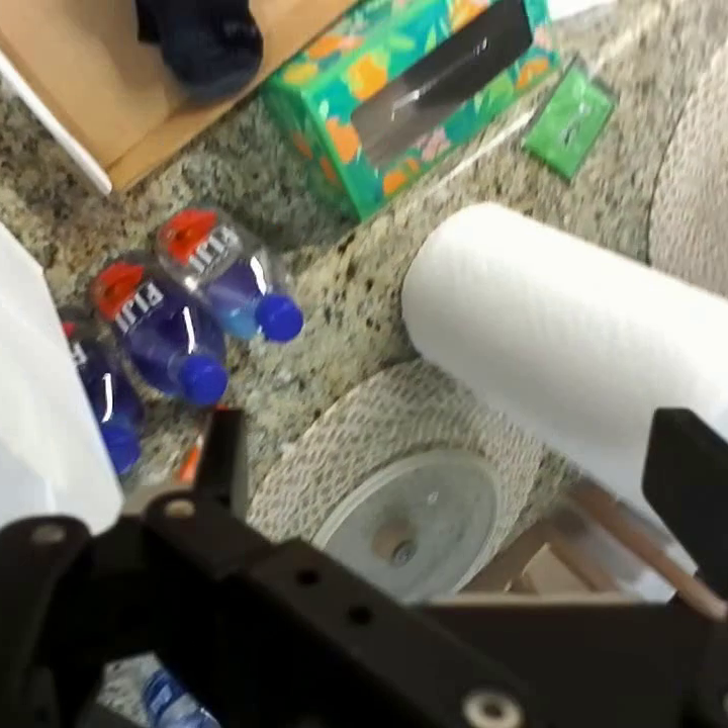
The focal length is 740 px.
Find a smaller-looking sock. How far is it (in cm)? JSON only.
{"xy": [203, 31], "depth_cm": 51.0}
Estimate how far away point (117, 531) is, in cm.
11.7
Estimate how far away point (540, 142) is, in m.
0.63
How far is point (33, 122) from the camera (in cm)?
53.9
